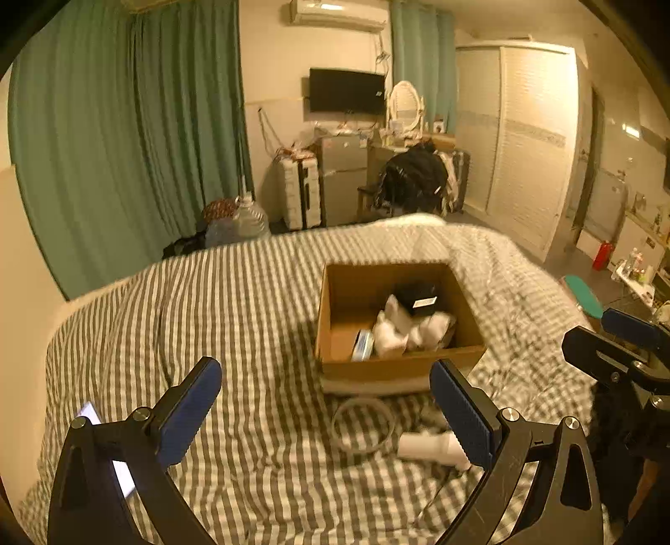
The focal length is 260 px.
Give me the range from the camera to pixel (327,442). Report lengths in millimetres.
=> about 287 millimetres
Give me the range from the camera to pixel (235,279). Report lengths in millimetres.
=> about 527 millimetres
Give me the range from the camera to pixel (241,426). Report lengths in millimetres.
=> about 298 millimetres
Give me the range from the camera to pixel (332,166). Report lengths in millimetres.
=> about 1844 millimetres
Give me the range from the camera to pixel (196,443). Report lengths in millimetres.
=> about 267 millimetres
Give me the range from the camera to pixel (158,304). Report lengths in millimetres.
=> about 453 millimetres
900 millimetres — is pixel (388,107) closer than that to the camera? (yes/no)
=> no
